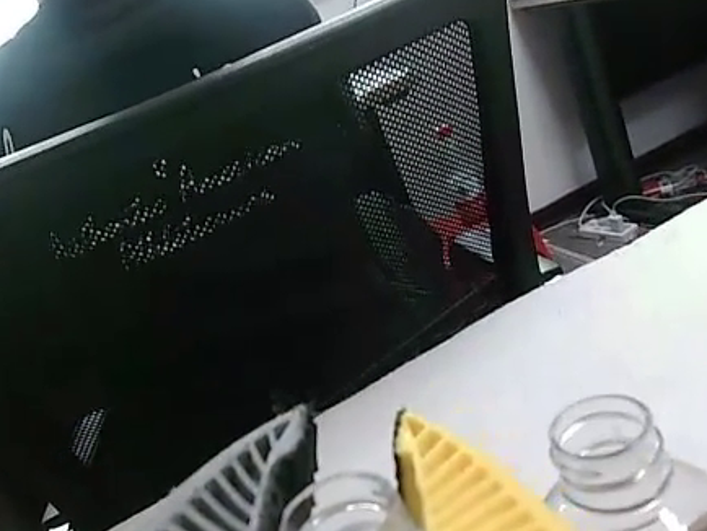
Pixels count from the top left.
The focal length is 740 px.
<question>Tell me the distance from the viewpoint to the point at (214, 199).</question>
<answer>49.9 centimetres</answer>
<question>How distant is the point at (489, 504) from the point at (592, 284)?</question>
<answer>34.5 centimetres</answer>
<question>From the camera's point of view, is the point at (592, 284) or the point at (342, 100) farther away?</question>
<answer>the point at (342, 100)</answer>
<question>Say whether the point at (391, 298) sits closer to the lens than the point at (468, 515) does.</question>
<answer>no</answer>
<question>Distance of the point at (489, 504) from the lens?</question>
<answer>10.4 centimetres</answer>
<question>What depth does the camera see the point at (269, 528) at?</question>
<answer>10.1 centimetres</answer>
